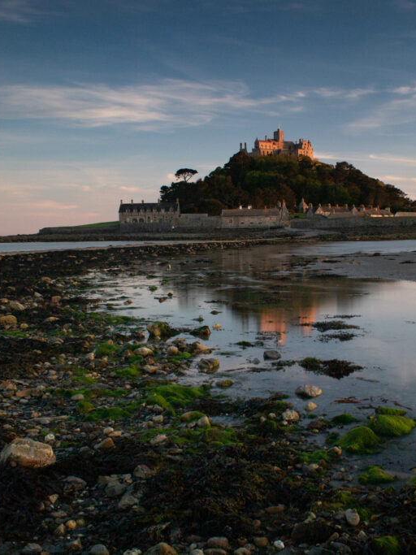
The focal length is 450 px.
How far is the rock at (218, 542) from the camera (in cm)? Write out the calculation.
Edge pixels: (206, 542), (229, 545)
Actual span: about 17.7 cm
Span in the image = sqrt((229 - 206)^2 + (545 - 542)^2) = 23 px
Distance = focal length * actual span / span in the image = 450 * 17.7 / 23 = 346.3 cm
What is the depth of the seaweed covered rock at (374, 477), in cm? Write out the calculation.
Edge pixels: (358, 477), (396, 477)
Actual span: about 36.7 cm
Span in the image = 396 - 358 = 38 px
Distance = focal length * actual span / span in the image = 450 * 36.7 / 38 = 434.6 cm
